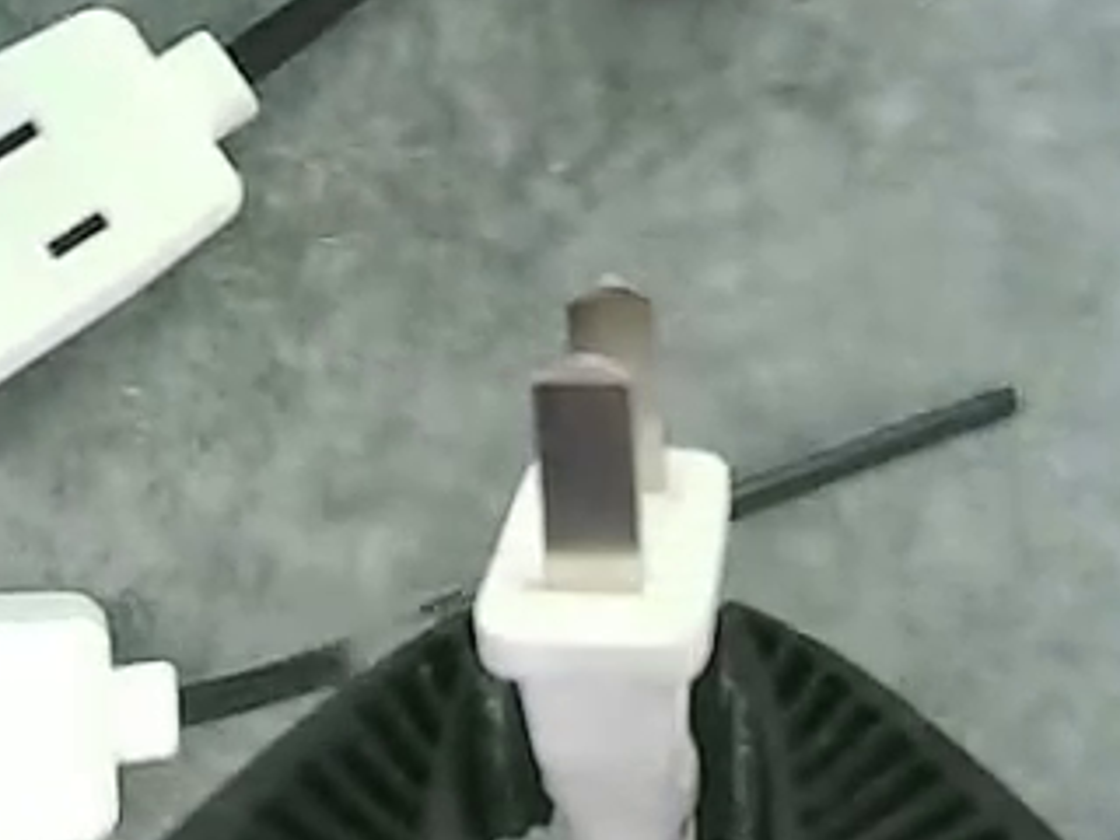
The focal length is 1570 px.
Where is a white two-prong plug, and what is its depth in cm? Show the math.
Position in the image: (603, 582)
Opposite edges: (476, 630), (710, 645)
Size in pixels = √((710 - 476)² + (645 - 630)²) = 234 px
Real size ≈ 1.7 cm
Depth = focal length · real size / size in pixels = 1570 · 1.7 / 234 = 11.4 cm
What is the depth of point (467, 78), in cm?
19.9
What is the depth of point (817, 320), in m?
0.220
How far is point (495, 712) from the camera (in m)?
0.116
